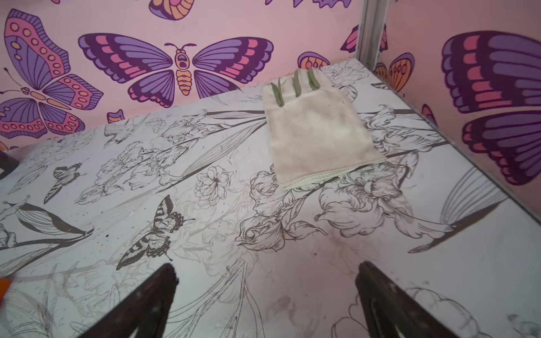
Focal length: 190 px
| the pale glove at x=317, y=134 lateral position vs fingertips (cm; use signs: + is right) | 7.0 |
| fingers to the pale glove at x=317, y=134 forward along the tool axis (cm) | 19.9 |
